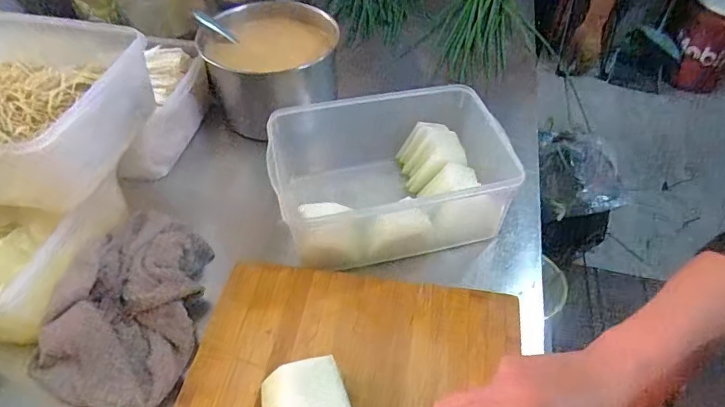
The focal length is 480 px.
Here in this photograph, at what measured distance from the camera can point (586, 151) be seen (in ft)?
4.170

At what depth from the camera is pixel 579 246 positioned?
1375 mm

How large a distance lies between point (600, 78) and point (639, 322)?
6.738ft

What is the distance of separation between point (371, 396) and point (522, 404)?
22.0cm

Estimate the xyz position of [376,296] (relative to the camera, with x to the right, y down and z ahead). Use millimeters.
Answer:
(15, 97, 500)

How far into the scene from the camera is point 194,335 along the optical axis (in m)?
0.496

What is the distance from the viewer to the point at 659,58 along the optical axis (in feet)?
7.291

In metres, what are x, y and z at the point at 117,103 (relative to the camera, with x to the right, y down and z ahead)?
(-0.267, -0.109, 0.549)

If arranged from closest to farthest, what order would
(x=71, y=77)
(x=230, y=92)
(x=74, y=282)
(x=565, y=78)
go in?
(x=74, y=282) → (x=71, y=77) → (x=230, y=92) → (x=565, y=78)

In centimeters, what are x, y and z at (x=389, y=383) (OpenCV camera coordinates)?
(2.6, 17.1, 45.2)

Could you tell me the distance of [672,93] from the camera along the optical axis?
2.232 m

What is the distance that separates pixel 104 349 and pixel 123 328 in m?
0.029

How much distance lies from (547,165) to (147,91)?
1141 mm

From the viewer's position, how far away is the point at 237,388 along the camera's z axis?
1.459 feet

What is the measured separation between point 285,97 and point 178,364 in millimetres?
384

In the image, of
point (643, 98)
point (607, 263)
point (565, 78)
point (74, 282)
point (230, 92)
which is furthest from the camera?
point (643, 98)

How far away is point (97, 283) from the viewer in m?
0.503

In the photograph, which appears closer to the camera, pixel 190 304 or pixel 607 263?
pixel 190 304

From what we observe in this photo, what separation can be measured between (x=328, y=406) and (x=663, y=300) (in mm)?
259

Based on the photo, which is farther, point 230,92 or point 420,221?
point 230,92

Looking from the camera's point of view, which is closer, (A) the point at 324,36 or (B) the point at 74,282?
(B) the point at 74,282

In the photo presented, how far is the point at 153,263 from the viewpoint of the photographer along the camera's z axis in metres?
0.530

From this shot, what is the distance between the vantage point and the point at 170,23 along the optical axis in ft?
2.460
